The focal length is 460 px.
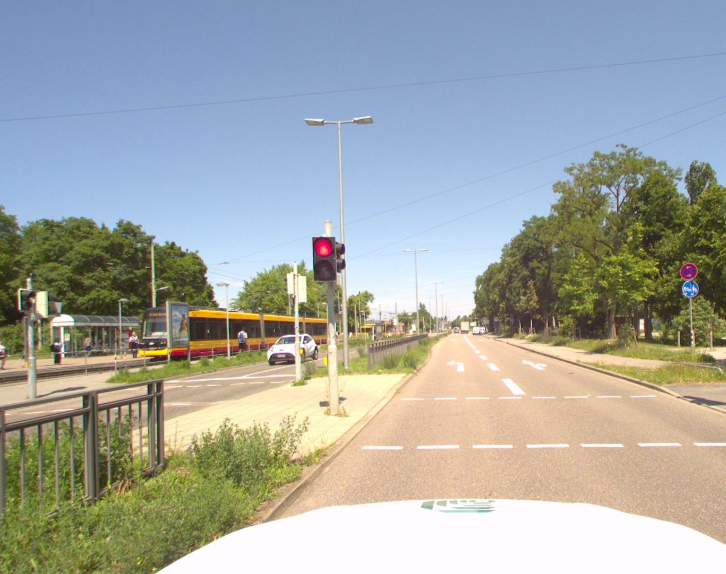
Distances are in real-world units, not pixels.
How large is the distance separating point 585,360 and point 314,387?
11.3 metres

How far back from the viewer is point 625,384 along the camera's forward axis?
34.2 ft

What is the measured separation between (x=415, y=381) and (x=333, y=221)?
625 centimetres

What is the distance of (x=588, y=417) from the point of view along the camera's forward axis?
6.70 m

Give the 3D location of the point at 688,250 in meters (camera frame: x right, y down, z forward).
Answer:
(23.12, -2.70, 29.01)

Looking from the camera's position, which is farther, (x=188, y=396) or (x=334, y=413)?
(x=188, y=396)

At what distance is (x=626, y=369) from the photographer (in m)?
13.1

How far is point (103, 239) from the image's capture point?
203 feet

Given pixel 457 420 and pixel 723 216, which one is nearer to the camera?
pixel 457 420

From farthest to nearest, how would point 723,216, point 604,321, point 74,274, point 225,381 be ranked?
point 74,274
point 604,321
point 723,216
point 225,381

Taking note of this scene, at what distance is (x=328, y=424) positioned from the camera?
717 centimetres

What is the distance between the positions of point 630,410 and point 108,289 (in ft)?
215

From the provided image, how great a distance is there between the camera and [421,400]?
9341 millimetres

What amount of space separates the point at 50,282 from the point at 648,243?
6038cm

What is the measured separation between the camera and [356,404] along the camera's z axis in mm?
8948

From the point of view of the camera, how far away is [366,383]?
39.8ft

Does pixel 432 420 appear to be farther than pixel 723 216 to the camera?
No

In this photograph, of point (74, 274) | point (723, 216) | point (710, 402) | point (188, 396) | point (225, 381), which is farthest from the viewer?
point (74, 274)

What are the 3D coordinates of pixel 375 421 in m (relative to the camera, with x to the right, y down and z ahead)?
(0.25, 2.18, 7.51)

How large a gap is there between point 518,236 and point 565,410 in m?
55.9

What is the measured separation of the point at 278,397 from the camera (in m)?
10.4

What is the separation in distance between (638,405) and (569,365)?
932 centimetres

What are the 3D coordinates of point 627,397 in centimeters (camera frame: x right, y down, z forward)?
(552, 226, 854)
